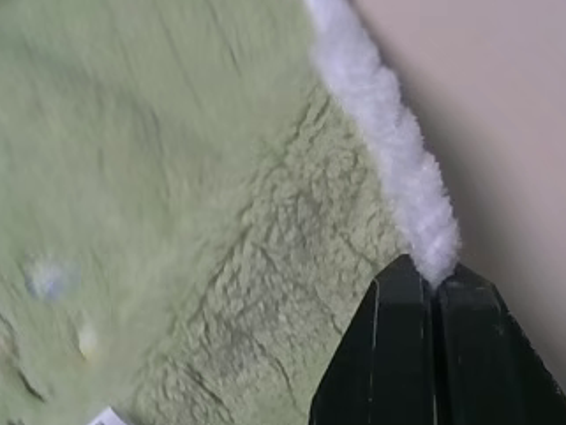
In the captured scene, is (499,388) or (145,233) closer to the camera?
(499,388)

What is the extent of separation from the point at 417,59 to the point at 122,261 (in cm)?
9.3

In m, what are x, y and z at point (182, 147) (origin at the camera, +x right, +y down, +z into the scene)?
(-0.023, -0.015, 0.164)

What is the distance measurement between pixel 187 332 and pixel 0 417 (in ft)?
0.152

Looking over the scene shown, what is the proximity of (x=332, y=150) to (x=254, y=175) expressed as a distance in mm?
18

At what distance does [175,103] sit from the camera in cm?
16.8

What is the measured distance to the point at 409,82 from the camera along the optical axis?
7.26 inches

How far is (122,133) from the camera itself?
16.8 centimetres

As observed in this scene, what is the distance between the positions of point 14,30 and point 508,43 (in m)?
0.128

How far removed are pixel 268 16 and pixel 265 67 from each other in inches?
0.53

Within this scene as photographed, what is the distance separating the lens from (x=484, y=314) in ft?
0.340

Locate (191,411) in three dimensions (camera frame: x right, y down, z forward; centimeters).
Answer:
(-1.9, 4.2, 14.7)

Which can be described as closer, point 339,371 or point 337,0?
point 339,371

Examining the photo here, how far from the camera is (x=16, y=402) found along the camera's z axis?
15.7 cm

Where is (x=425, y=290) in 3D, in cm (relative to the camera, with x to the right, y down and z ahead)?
(2.4, 1.3, 11.7)

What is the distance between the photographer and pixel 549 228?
165 mm

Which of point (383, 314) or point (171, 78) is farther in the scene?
point (171, 78)

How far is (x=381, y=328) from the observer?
104mm

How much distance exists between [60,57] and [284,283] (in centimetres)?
8.1

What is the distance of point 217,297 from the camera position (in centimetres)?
15.0

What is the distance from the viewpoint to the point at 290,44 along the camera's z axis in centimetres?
16.4
